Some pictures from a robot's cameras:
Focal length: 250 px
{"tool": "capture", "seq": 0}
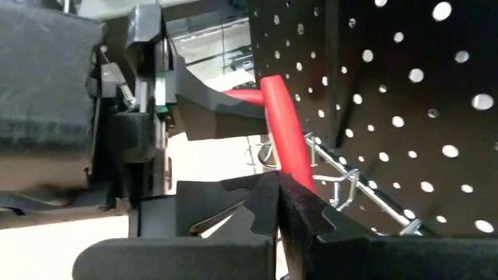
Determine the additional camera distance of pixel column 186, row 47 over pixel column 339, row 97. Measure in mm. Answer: 2826 millimetres
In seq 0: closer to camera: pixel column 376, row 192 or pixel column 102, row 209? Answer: pixel column 102, row 209
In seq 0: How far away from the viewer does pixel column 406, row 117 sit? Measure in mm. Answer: 116 millimetres
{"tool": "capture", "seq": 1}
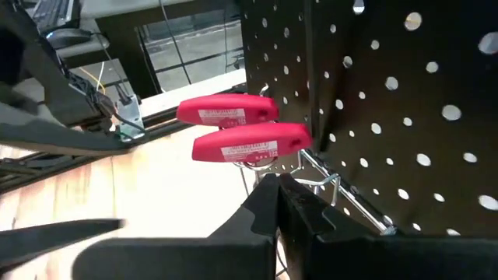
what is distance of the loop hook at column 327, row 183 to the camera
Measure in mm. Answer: 164 millimetres
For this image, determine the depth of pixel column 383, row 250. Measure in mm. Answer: 34 millimetres
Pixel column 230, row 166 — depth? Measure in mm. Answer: 498 millimetres
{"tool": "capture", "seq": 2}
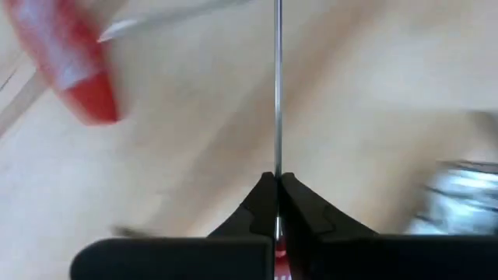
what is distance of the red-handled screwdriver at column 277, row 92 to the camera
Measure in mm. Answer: 151 millimetres
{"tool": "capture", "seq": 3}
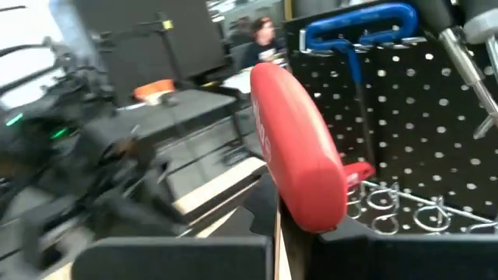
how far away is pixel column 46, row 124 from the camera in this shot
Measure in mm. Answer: 244 millimetres
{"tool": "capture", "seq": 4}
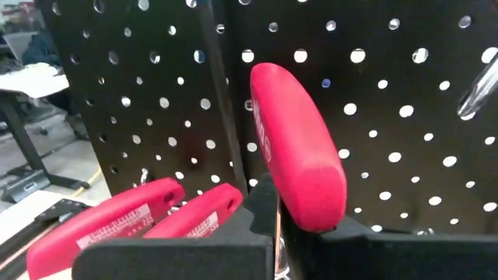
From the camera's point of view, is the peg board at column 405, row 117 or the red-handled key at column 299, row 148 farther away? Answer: the peg board
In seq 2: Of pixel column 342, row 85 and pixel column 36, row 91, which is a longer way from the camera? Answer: pixel column 342, row 85
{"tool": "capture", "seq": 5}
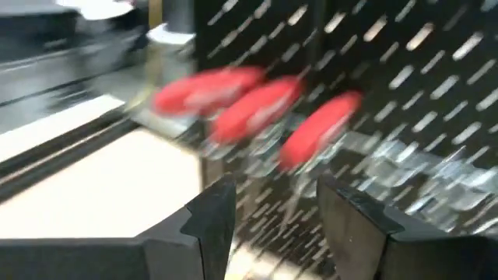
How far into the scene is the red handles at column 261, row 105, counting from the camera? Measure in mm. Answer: 156 millimetres
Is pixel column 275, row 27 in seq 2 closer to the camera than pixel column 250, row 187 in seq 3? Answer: yes
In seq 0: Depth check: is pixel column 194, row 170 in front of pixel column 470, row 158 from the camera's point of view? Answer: no
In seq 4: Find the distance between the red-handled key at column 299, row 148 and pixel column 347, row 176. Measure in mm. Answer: 87 millimetres
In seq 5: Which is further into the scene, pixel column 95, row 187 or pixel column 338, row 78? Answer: pixel column 95, row 187
